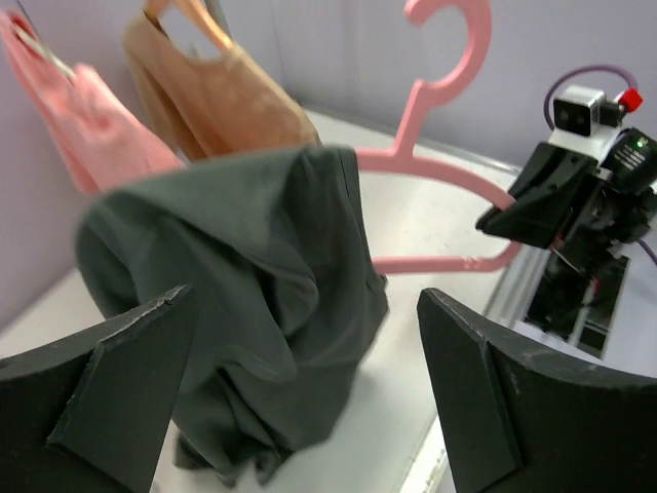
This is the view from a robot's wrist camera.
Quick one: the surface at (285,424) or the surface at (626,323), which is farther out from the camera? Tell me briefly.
The more distant is the surface at (626,323).

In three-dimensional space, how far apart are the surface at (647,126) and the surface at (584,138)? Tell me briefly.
Around 429 mm, point to point.

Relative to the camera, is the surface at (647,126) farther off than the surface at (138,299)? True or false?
true

